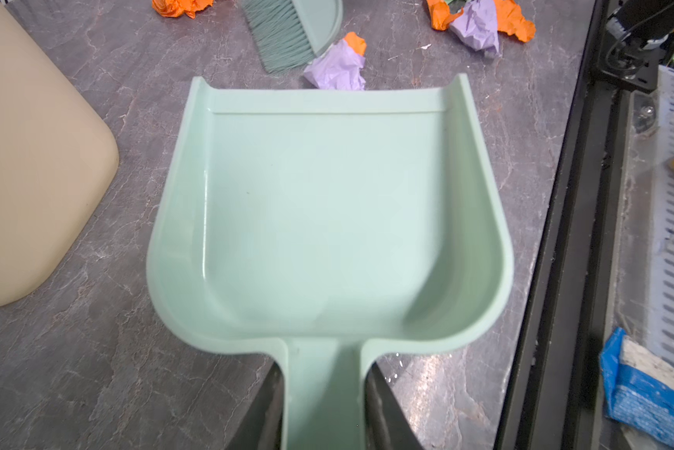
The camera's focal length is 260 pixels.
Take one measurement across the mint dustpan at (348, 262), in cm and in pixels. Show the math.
Physical span ≈ 13.4 cm
Opposite edges: (147, 265), (512, 260)
Span in pixels = sqrt((512 - 147)^2 + (265 - 260)^2) = 365 px
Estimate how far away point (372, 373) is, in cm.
7.4
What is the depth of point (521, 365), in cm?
20.8
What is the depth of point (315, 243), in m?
0.127
